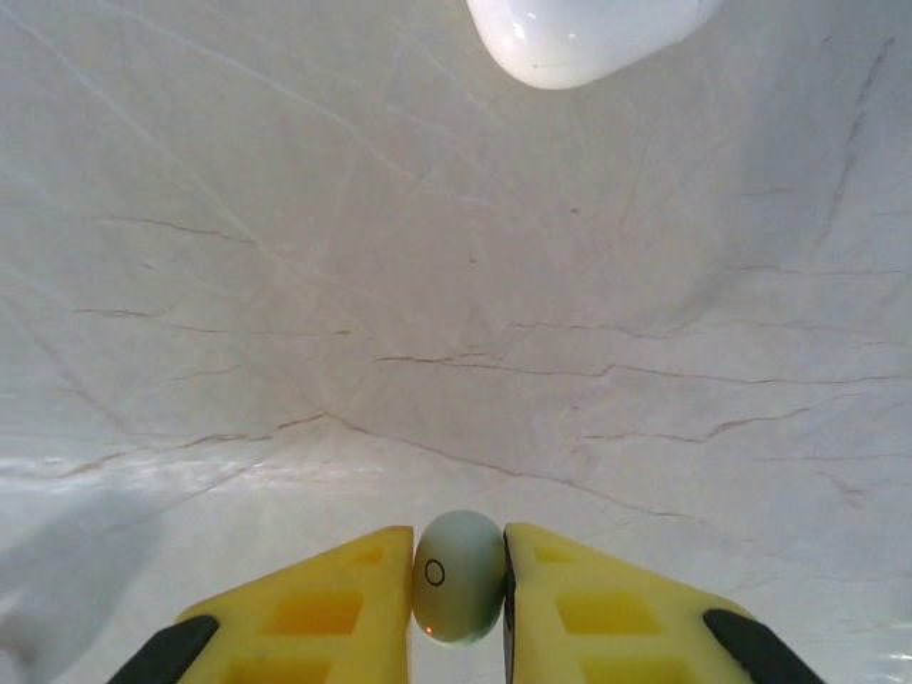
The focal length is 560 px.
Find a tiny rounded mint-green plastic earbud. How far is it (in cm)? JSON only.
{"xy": [459, 577], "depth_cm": 8.2}
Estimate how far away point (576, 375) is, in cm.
12.3
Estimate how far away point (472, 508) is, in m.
0.127
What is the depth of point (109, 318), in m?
0.099
